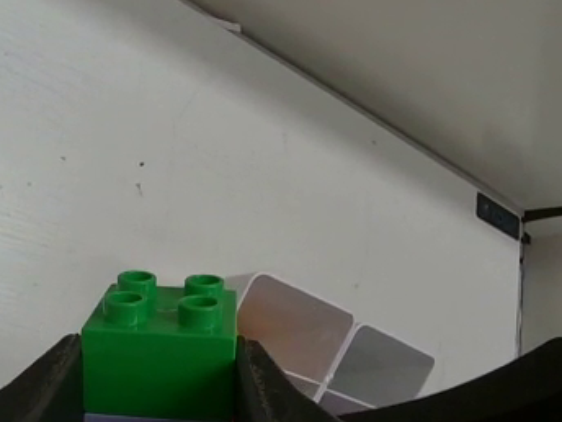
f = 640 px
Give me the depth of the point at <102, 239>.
The depth is 45.7 cm.
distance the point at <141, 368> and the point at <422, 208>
I'd say 65.6 cm.
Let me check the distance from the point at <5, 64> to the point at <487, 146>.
54.4 cm
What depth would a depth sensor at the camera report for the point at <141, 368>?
Estimated at 12.6 cm.
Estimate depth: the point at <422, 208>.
It's roughly 75.5 cm from the lens.
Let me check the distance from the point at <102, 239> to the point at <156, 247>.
Approximately 4.8 cm.
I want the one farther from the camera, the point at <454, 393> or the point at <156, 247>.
That would be the point at <156, 247>.
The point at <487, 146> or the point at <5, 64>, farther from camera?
My answer is the point at <487, 146>.
